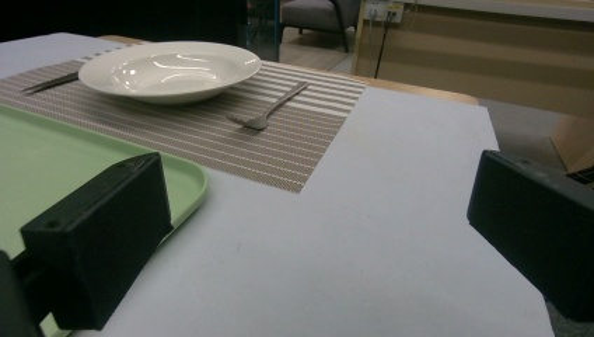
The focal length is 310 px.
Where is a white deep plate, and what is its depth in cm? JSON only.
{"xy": [164, 73], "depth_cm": 42.7}
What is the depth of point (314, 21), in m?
3.03
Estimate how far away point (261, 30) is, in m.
1.85
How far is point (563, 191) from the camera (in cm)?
6.6
